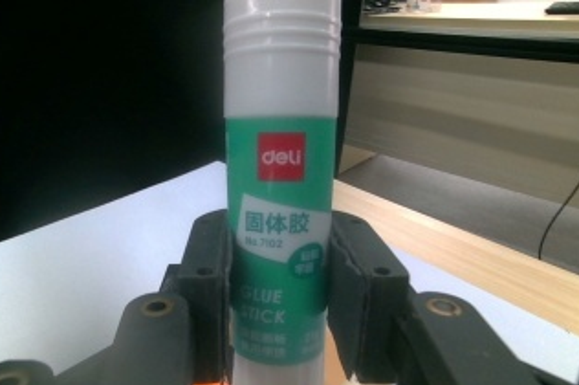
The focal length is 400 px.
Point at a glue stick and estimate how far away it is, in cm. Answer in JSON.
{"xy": [283, 32], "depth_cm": 8.0}
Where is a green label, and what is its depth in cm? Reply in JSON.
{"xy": [279, 147], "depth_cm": 8.5}
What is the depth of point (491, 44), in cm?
83.6
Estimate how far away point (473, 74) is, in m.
1.218
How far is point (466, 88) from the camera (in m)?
1.247
